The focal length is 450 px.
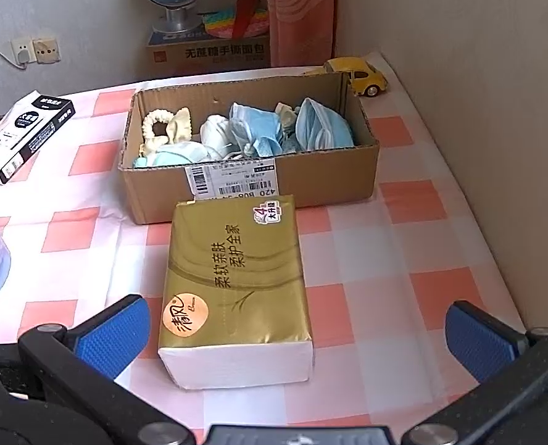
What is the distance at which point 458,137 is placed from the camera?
17.49 inches

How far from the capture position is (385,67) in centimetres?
63.7

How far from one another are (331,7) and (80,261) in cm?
81.5

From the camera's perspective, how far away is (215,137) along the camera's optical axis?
44.2 centimetres

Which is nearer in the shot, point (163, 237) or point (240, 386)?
point (240, 386)

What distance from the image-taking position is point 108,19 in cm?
129.8

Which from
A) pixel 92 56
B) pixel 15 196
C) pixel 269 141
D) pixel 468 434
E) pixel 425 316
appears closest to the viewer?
pixel 468 434

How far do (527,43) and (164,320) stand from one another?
33.1 cm

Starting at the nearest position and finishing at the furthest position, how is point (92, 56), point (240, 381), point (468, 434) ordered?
point (468, 434) → point (240, 381) → point (92, 56)

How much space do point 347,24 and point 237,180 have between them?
2.110ft

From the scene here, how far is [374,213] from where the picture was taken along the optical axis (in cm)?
42.7

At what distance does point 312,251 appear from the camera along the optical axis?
0.40 m

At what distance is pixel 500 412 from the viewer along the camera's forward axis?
60 mm

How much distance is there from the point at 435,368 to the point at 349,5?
29.93 inches

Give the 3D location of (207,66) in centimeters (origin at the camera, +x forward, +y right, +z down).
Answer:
(119.5, -18.4, -42.0)

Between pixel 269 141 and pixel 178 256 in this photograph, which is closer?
pixel 178 256

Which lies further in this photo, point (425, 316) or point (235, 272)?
point (425, 316)

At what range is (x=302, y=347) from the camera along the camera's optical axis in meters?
0.28

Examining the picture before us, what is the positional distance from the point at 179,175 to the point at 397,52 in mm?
389

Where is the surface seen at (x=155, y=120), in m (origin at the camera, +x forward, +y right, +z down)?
(0.485, -0.130, -0.110)

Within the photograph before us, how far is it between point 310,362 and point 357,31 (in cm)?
71.2

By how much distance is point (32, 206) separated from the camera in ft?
1.52

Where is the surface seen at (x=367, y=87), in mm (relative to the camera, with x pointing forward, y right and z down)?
(567, 120, -173)
